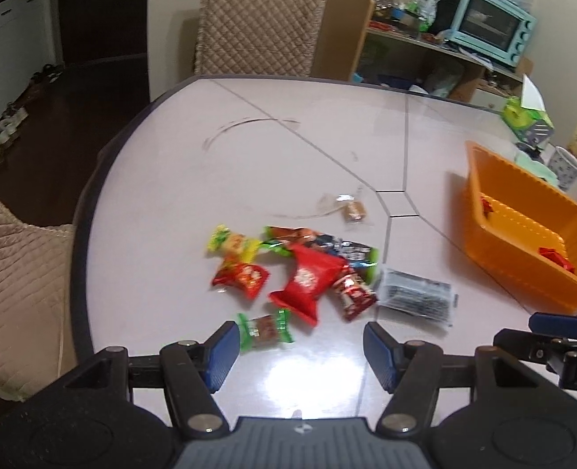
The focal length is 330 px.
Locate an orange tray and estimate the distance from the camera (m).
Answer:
(528, 259), 0.306 m

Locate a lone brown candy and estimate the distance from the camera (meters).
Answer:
(353, 209), 0.365 meters

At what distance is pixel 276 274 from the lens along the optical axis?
0.309 m

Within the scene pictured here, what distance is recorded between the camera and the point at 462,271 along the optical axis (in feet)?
1.142

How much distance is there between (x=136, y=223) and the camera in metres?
0.324

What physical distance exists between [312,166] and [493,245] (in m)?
0.247

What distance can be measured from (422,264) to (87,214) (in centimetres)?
37.8

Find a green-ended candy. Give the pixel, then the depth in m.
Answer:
[265,328], 0.254 m

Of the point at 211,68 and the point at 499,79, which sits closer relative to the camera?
the point at 211,68

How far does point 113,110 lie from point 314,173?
187.1 cm

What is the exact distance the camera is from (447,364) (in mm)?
84

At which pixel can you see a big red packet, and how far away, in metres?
(311,279), 0.278 metres

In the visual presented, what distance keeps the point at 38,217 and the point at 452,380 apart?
63.10 inches

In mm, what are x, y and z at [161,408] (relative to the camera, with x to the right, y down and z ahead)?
(-97, 129, 212)

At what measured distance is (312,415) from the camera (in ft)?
0.746

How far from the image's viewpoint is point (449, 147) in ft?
1.792

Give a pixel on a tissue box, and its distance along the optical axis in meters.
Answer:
(526, 119), 0.648 meters

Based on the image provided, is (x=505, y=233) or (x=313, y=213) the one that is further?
(x=505, y=233)

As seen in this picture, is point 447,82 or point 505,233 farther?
point 447,82

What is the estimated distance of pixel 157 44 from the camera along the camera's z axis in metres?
1.158

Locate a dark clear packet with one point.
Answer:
(415,297)

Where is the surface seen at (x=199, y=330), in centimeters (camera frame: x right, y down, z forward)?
(-7.4, 7.9, 26.1)

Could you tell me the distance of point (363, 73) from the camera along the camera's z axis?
136.1 centimetres
